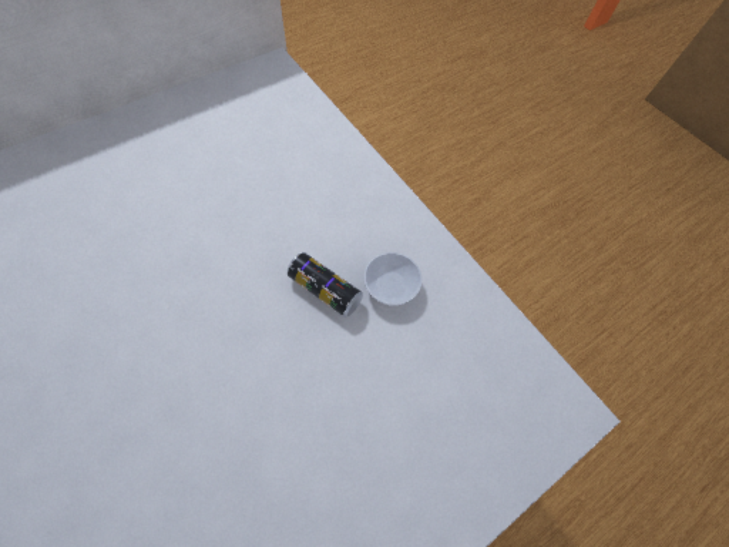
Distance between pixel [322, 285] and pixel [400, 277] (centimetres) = 15.3
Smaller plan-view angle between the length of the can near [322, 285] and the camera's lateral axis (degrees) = 36
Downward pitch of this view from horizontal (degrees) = 63
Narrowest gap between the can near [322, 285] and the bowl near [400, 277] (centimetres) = 1.0
